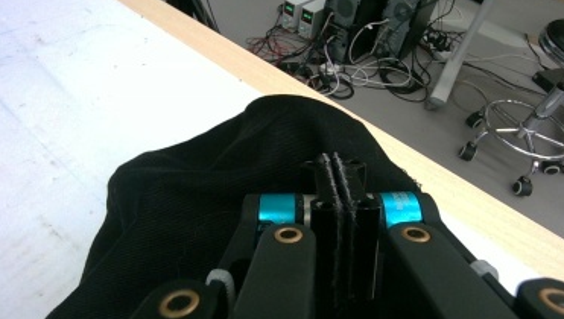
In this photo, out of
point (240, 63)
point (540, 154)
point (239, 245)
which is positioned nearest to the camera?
point (239, 245)

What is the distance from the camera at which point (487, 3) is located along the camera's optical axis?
1.359 metres

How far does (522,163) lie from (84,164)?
1.500 metres

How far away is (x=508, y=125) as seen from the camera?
4.313ft

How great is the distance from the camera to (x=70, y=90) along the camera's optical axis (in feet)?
1.205

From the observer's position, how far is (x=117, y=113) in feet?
1.152

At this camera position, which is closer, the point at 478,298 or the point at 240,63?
the point at 478,298

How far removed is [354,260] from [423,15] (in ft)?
5.779

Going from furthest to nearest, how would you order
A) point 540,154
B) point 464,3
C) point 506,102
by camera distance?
1. point 464,3
2. point 506,102
3. point 540,154

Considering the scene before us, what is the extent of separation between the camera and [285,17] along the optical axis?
172.1cm

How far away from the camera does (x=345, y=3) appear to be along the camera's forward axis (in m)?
1.408

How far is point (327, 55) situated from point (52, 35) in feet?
4.114

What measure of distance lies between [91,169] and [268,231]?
284mm

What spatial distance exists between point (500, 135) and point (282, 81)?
3.635 feet

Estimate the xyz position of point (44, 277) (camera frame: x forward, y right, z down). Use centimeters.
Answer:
(23.9, -16.8, 8.4)

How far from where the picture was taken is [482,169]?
1.242m

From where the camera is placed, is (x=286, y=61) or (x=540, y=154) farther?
(x=286, y=61)

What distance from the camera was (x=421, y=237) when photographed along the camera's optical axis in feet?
0.226

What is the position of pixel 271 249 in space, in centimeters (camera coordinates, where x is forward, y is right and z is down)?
(6.6, -0.2, 1.8)

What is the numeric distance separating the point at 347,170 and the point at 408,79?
161.2 centimetres

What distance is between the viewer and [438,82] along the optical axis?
146.5 cm

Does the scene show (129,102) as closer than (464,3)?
Yes

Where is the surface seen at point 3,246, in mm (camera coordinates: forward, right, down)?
(251, -205, 65)
